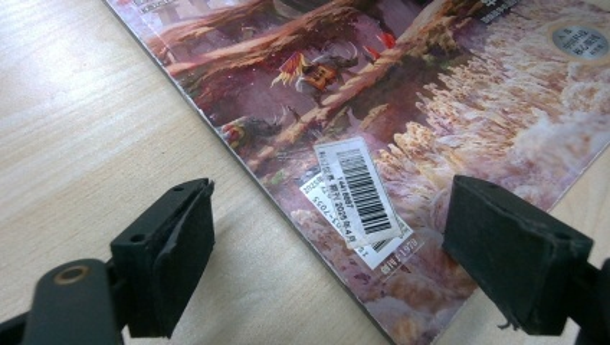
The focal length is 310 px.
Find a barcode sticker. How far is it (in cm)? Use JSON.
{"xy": [367, 223], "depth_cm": 10.2}
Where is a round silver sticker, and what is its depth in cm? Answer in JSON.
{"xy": [581, 40], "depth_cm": 15.0}
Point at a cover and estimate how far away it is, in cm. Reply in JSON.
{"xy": [456, 85], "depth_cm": 13.3}
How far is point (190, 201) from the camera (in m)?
0.08
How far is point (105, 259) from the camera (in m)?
0.10
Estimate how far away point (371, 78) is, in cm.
13.3
